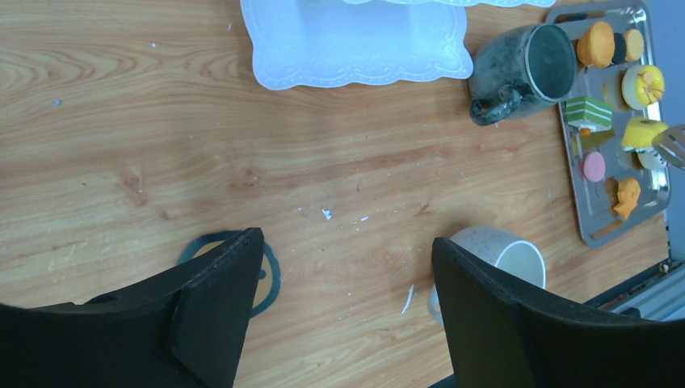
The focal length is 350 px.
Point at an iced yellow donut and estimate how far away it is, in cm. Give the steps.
Position in the image: (643, 78)
Opposite edges: (643, 65), (643, 108)
Size in the image = 108 - 65 = 43 px
Actual size ≈ 6.4 cm
Distance = focal length × actual size / size in the image = 350 × 6.4 / 43 = 52.1 cm
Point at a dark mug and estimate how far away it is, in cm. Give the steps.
Position in the image: (522, 80)
Opposite edges: (509, 31), (530, 114)
Size in the image = √((530 - 509)² + (114 - 31)²) = 86 px
Actual size ≈ 8.8 cm
Distance = focal length × actual size / size in the image = 350 × 8.8 / 86 = 35.8 cm
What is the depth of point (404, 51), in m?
0.38
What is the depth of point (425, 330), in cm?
40.0
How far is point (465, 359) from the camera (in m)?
0.10
